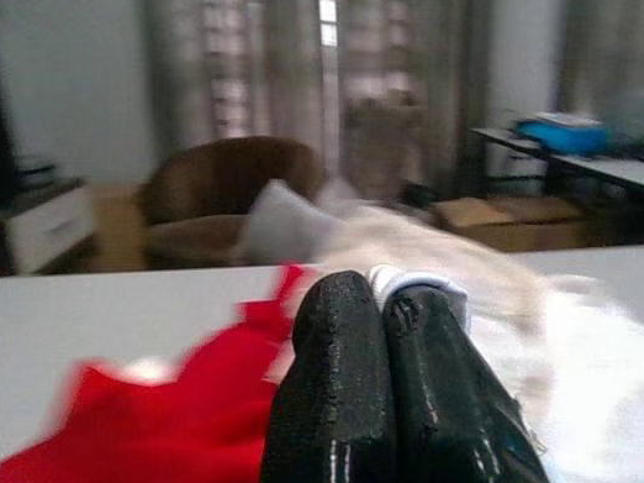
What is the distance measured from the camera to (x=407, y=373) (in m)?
0.067

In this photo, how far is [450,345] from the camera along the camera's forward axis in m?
0.070

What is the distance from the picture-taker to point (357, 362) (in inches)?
2.60

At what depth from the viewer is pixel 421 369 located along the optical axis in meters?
0.066

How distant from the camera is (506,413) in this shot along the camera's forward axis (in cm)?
6.3

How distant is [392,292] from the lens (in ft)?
0.288

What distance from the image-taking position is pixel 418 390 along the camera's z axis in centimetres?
6.3
